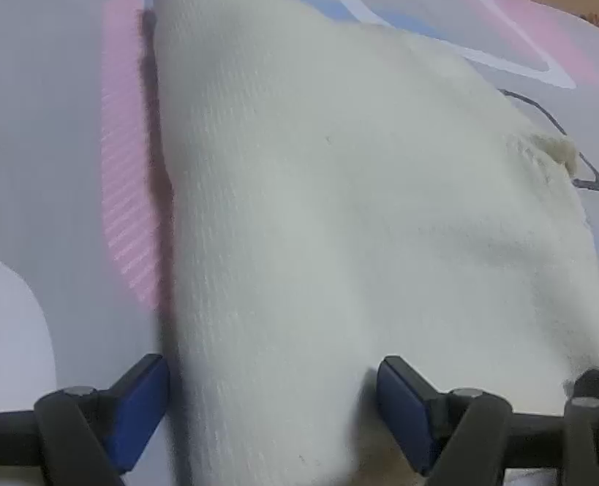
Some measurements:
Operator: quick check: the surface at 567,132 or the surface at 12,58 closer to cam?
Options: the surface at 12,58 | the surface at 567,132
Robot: the surface at 12,58
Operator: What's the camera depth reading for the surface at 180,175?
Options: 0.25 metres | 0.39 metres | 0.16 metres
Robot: 0.16 metres
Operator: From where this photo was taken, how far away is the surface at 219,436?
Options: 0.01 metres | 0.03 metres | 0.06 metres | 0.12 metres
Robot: 0.12 metres
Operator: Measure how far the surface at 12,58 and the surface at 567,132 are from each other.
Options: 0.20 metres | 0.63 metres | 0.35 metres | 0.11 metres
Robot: 0.35 metres
